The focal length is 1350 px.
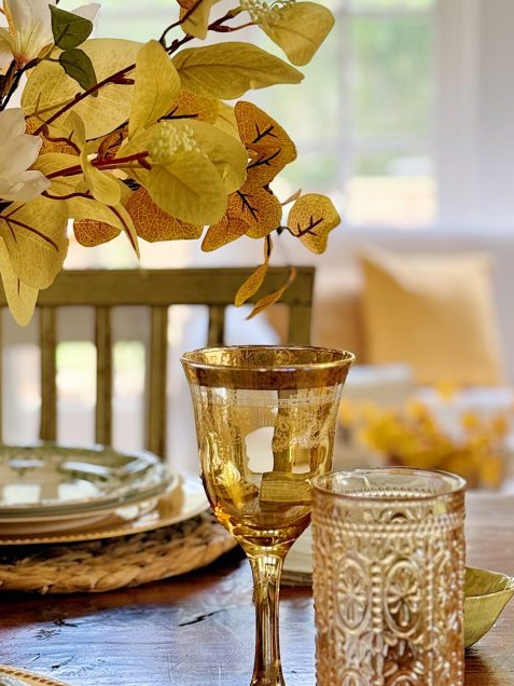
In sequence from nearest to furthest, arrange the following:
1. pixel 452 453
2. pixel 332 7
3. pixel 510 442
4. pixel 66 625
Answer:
pixel 66 625 < pixel 452 453 < pixel 510 442 < pixel 332 7

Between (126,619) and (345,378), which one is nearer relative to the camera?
(345,378)

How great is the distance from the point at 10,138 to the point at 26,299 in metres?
0.13

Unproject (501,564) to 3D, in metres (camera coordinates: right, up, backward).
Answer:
(0.19, -0.17, -1.06)

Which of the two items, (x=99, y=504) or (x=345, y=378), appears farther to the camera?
(x=99, y=504)

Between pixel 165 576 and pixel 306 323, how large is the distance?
2.12ft

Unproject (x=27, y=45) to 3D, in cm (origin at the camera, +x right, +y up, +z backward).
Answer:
(-12, 16, -71)

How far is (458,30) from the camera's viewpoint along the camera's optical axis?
4771 mm

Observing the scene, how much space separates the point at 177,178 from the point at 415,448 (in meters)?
2.39

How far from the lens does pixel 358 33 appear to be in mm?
4758

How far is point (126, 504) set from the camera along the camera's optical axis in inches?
42.9

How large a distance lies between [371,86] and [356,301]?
3.49 ft

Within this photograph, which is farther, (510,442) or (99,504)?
(510,442)

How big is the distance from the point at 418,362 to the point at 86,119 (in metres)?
3.30

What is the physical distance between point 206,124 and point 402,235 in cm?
361

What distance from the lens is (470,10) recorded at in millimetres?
4731

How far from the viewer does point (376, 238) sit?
13.9 ft

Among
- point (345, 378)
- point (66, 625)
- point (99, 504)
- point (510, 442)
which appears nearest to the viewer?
point (345, 378)

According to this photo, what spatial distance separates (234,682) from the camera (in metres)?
0.79

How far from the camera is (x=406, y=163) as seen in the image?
15.9 feet

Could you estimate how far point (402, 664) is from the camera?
601 mm

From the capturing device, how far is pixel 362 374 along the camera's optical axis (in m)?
3.65

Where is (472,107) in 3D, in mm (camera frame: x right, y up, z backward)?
(763, 834, -4779)
